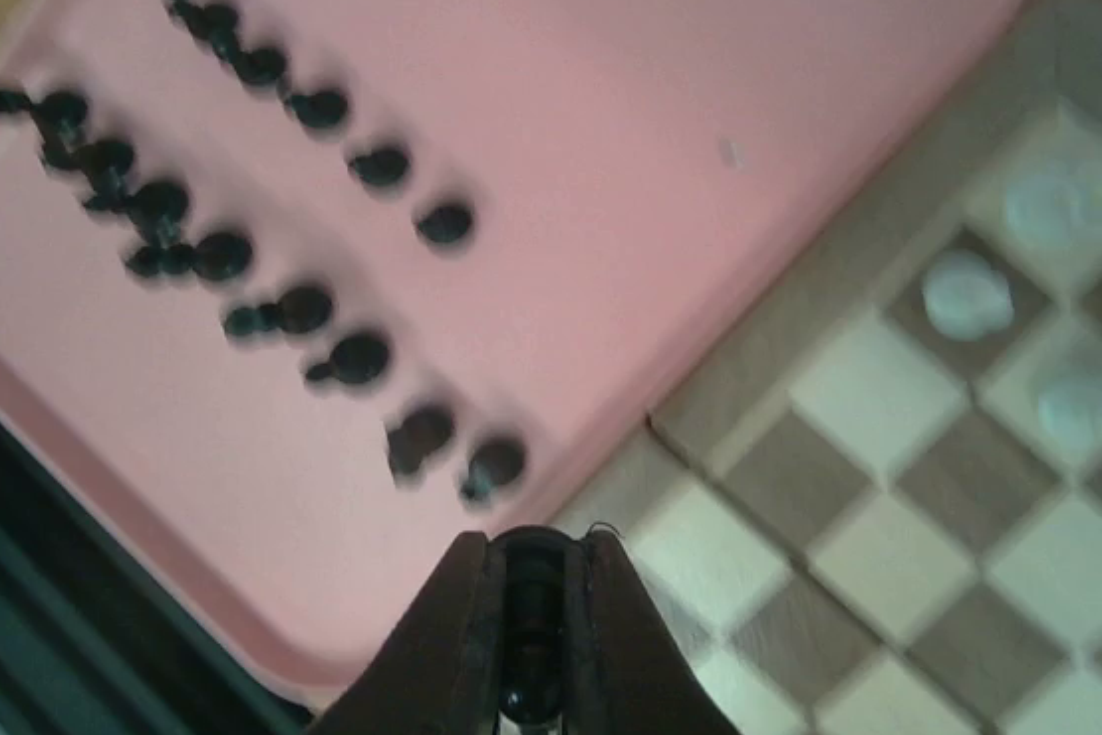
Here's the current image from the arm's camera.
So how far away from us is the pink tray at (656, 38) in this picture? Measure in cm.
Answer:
I'd estimate 21.5 cm.
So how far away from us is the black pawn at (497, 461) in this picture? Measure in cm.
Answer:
I'd estimate 22.3 cm.
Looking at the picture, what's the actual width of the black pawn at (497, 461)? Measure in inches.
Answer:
Maybe 0.6 in.
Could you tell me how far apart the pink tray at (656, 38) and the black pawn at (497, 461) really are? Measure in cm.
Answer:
roughly 12.7 cm
